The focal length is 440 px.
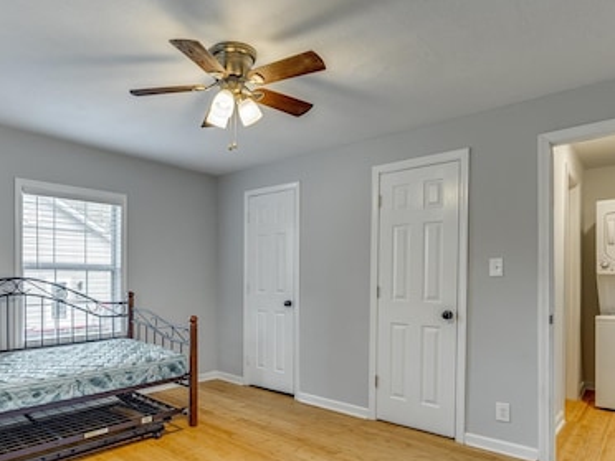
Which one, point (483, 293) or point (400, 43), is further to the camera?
point (483, 293)

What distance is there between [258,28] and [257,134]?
1602 millimetres

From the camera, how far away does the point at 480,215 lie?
11.4 feet

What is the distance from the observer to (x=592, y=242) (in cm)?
531

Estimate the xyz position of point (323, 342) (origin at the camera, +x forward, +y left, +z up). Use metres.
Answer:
(4.16, -0.12, -1.06)

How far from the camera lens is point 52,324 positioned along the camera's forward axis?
3456mm

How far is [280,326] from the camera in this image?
14.8ft

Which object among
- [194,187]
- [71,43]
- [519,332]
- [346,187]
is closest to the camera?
[71,43]

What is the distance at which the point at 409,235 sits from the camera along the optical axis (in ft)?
12.4

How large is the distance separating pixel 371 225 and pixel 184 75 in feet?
6.70

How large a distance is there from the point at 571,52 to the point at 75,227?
12.1ft

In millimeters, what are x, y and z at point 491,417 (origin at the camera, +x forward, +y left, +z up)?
(3280, -1258, -1328)

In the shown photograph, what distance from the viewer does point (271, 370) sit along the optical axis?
178 inches

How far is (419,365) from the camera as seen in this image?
362 cm

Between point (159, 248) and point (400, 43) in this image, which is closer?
point (400, 43)

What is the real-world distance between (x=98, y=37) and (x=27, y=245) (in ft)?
6.87

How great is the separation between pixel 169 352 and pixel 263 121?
194 cm

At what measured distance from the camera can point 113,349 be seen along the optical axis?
3.30m

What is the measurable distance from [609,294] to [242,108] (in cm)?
420

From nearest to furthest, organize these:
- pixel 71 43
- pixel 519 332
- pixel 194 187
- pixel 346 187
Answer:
pixel 71 43 < pixel 519 332 < pixel 346 187 < pixel 194 187

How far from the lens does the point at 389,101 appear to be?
10.5ft

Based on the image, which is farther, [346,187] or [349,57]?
[346,187]

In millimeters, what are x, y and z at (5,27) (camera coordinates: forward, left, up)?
(1976, 1430, 962)
